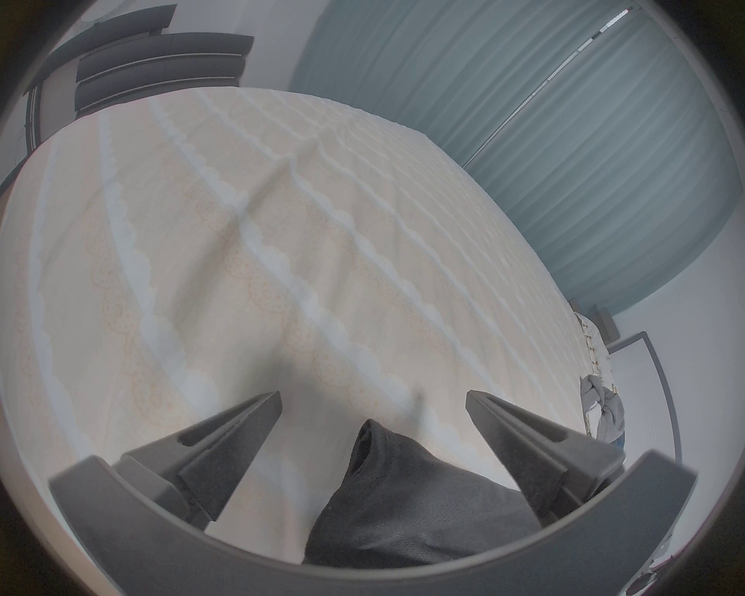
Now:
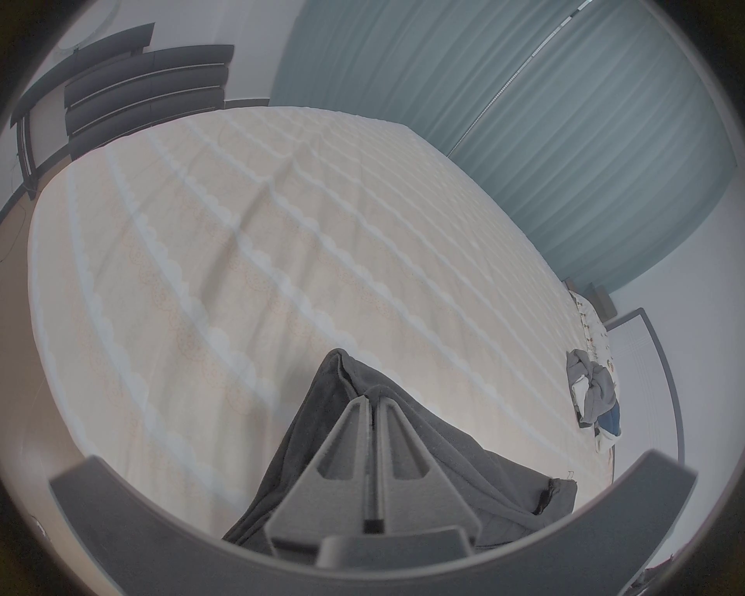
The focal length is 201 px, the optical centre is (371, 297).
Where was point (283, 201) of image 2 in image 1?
[307, 186]
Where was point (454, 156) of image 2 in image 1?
[468, 169]
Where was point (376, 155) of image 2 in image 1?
[403, 155]
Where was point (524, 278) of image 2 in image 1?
[544, 300]
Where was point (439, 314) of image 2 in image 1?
[487, 344]
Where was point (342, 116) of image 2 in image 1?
[364, 114]
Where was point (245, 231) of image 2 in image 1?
[253, 218]
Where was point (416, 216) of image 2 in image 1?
[451, 225]
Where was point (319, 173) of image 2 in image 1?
[348, 162]
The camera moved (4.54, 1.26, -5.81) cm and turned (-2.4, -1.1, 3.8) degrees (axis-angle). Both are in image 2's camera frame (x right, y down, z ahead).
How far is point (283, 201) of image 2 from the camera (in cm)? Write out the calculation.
In image 1: (307, 186)
Lens distortion: too large to triangulate
Depth ~ 22.6 cm
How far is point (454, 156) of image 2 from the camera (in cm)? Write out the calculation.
In image 1: (468, 169)
Lens distortion: too large to triangulate
Depth ~ 112.8 cm
